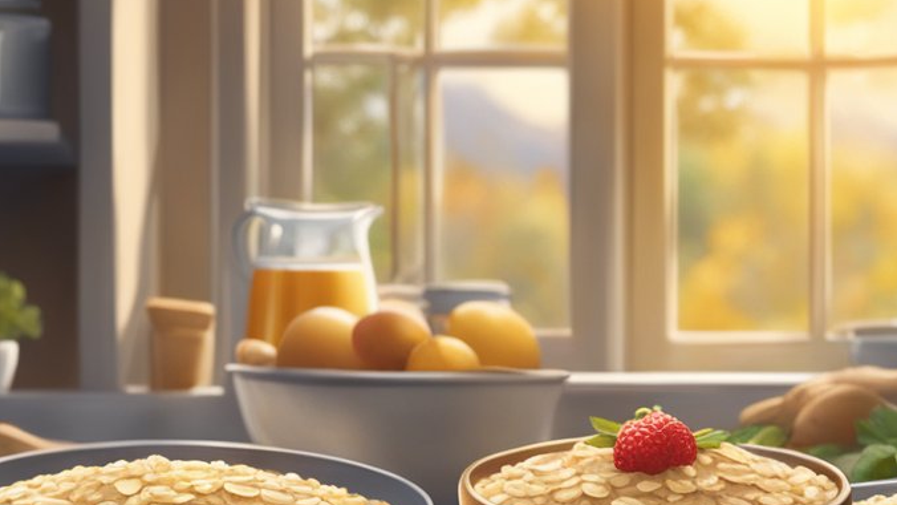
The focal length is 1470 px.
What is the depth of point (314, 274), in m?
1.731
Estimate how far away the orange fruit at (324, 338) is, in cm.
146.3
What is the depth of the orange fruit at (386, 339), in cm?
144.0
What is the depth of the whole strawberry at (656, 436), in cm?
92.3
